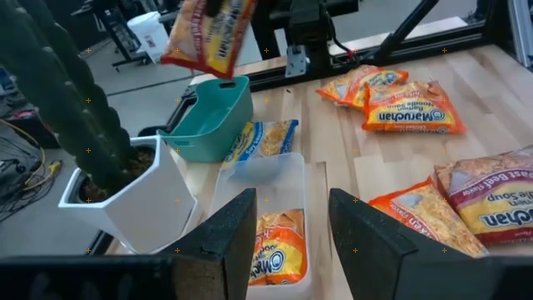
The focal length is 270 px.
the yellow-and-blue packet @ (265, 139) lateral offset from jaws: left 1.8cm
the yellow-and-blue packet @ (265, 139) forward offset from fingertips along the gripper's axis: 35.6cm
